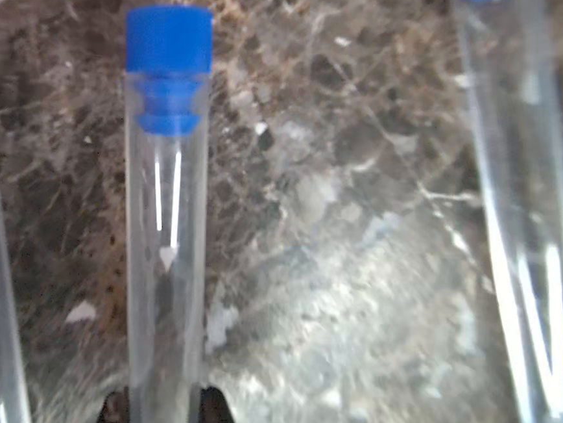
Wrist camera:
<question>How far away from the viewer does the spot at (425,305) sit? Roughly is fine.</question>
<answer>13 centimetres</answer>
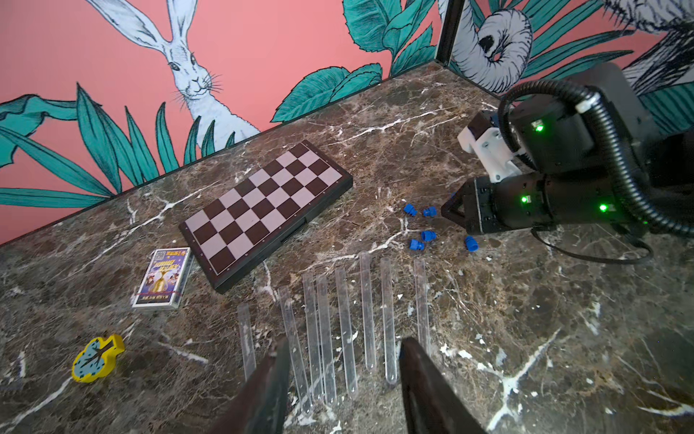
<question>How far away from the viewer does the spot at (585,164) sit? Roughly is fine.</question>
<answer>20 centimetres</answer>
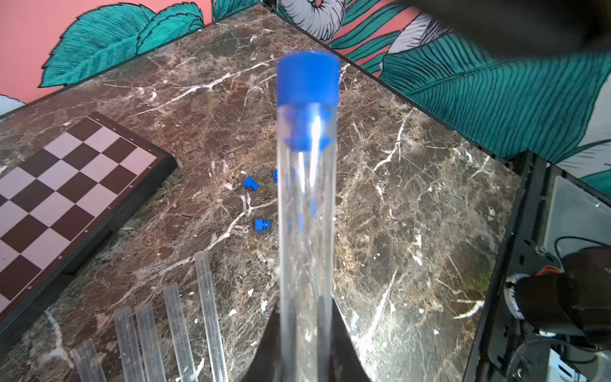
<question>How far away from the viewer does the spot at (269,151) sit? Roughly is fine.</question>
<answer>37 centimetres</answer>
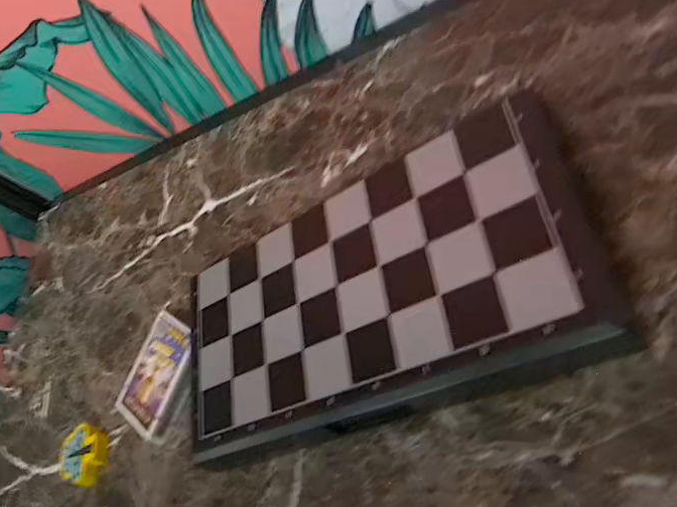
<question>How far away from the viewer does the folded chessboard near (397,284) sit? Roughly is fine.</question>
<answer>44 centimetres</answer>
